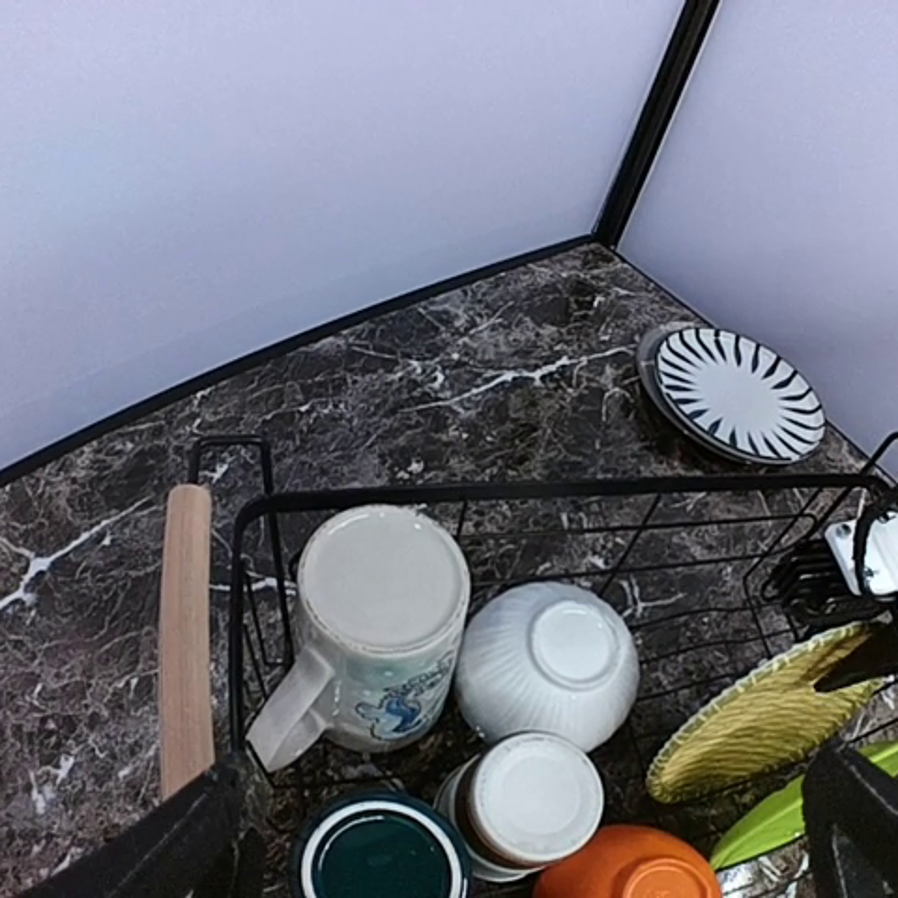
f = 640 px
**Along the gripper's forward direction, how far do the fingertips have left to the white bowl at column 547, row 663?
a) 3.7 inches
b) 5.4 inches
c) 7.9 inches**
c)

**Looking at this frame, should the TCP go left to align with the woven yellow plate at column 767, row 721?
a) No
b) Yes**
a)

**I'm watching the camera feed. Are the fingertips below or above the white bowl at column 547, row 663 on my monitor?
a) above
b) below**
b)

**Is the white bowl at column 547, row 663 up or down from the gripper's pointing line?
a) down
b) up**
a)

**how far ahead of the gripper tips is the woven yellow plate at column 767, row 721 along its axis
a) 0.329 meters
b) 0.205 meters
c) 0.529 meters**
b)

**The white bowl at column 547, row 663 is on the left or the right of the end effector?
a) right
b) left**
a)

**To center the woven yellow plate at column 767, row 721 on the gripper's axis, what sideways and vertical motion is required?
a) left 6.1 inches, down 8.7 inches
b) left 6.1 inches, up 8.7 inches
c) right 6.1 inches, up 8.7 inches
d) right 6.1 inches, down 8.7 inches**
d)

